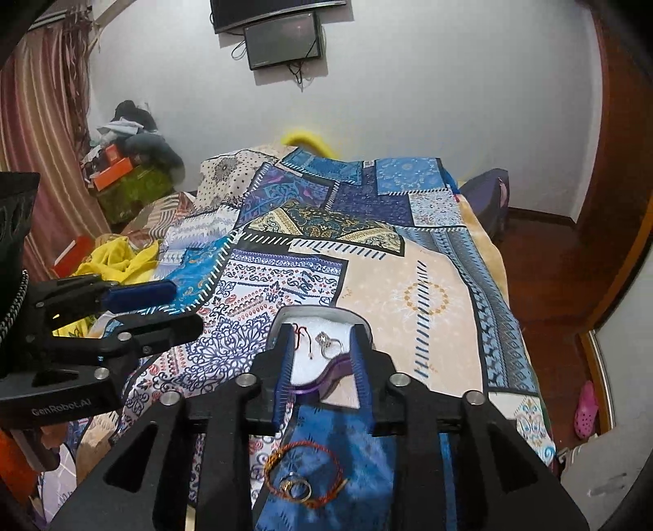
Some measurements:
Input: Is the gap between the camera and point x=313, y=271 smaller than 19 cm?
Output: No
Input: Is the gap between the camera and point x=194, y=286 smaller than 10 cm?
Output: No
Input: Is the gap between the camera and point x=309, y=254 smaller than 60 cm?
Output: Yes
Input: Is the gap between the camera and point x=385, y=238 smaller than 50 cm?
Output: Yes
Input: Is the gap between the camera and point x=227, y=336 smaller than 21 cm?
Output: No
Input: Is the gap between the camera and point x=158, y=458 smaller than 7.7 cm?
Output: Yes
